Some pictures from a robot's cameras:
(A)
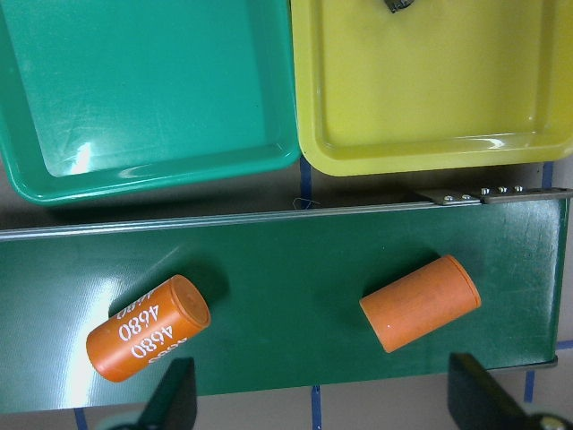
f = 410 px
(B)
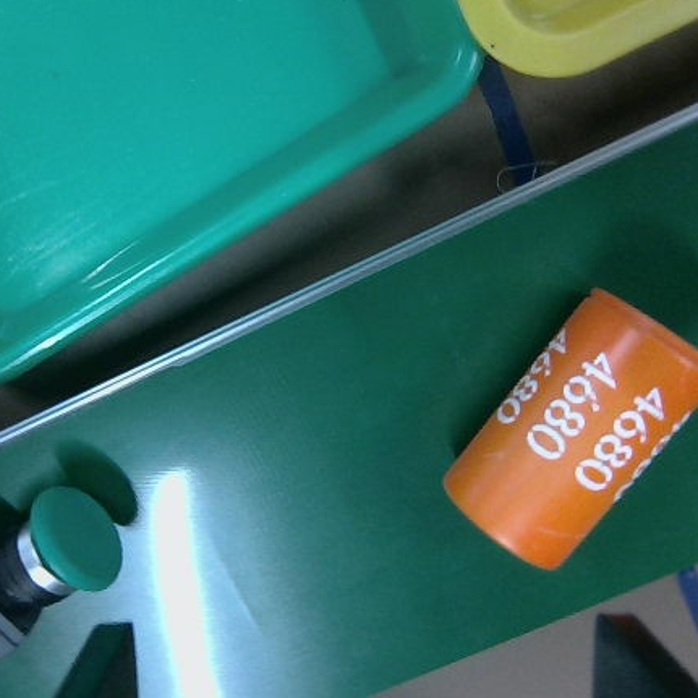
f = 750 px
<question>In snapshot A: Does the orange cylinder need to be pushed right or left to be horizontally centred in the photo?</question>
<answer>right</answer>
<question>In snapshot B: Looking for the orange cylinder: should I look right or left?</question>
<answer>right</answer>
